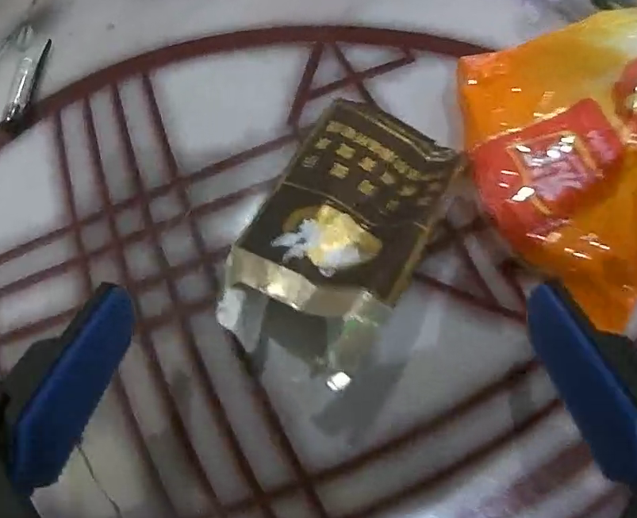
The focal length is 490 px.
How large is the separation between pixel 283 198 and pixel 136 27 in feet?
0.415

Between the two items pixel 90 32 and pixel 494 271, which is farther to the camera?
pixel 90 32

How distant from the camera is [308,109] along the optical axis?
0.178m

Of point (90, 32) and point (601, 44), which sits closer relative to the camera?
point (601, 44)

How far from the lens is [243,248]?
13.6cm

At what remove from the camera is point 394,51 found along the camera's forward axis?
0.185 m

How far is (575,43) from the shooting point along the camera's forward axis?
0.133 metres

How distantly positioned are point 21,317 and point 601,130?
0.207m

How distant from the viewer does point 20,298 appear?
158 millimetres

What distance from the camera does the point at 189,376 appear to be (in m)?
0.150

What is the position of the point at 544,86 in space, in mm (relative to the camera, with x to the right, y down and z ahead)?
(75, -54, 141)

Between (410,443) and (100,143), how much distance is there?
15.6 cm

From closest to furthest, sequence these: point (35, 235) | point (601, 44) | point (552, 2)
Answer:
point (601, 44)
point (35, 235)
point (552, 2)

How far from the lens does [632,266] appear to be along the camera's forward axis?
0.130 meters

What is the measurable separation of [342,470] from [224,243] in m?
0.083

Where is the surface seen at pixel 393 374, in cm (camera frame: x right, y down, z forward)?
(2.3, 3.7, 14.9)

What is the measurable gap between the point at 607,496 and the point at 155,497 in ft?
0.476

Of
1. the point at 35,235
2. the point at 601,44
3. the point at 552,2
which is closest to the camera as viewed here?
the point at 601,44

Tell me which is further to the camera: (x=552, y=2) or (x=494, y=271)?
(x=552, y=2)

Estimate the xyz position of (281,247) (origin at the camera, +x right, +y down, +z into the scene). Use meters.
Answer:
(-0.010, -0.003, 0.132)

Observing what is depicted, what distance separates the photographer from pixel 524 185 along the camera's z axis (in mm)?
139

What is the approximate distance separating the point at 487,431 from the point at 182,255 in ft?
0.377

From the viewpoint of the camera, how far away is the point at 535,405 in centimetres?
14.3
